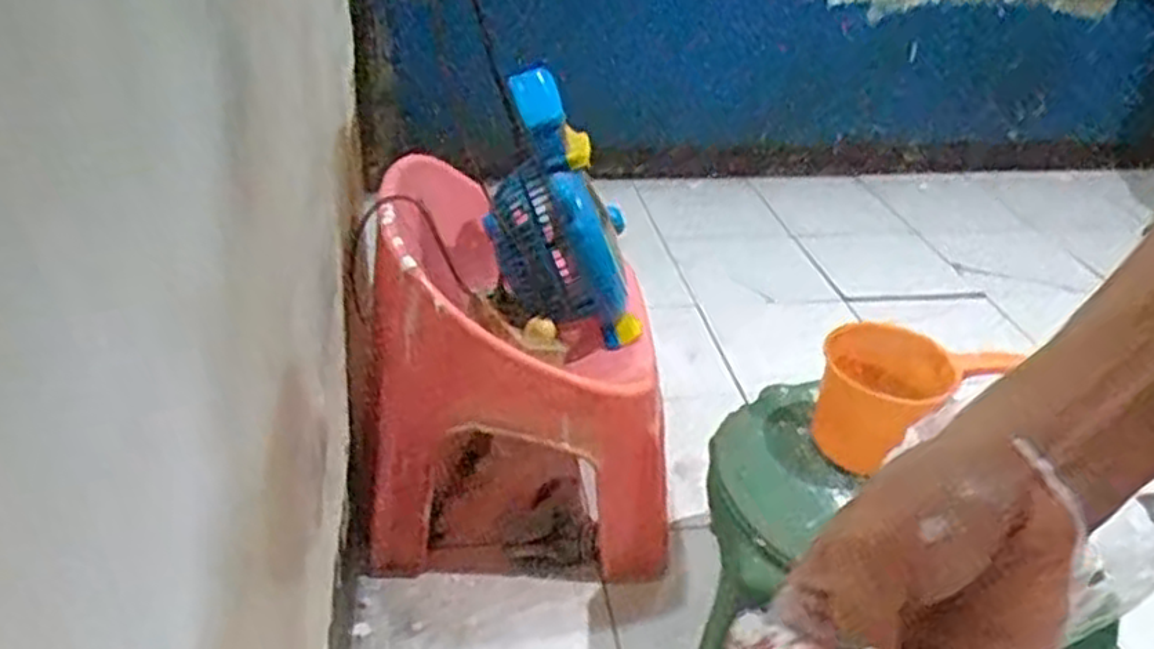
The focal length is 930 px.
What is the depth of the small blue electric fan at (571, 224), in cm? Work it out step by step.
Edge pixels: (511, 75), (609, 349)
True size ≈ 35.3 cm
Size in pixels = √((609 − 511)² + (349 − 75)²) = 291 px
Depth = focal length × true size / size in pixels = 930 × 35.3 / 291 = 112.8 cm
